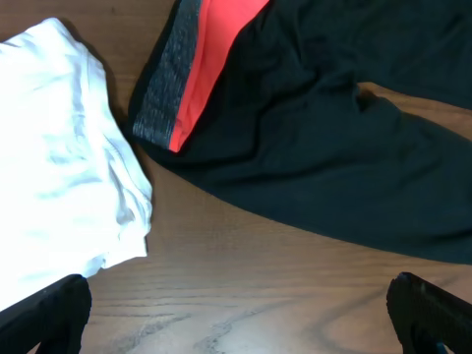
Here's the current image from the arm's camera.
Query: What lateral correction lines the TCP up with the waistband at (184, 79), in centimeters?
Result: Roughly 5.9 centimeters to the left.
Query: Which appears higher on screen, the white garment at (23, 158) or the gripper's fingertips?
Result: In the image, the white garment at (23, 158) appears higher than the gripper's fingertips.
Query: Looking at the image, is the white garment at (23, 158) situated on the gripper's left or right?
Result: Left!
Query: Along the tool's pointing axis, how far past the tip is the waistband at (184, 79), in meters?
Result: Something like 0.275 meters.
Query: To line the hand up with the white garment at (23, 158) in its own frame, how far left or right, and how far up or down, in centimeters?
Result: The gripper should go 17.2 centimeters to the left and 2.5 centimeters down.
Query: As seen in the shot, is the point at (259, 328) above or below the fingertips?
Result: The point at (259, 328) appears below the fingertips in the shot.
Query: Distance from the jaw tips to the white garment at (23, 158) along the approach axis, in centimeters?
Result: Estimated 16.1 centimeters.
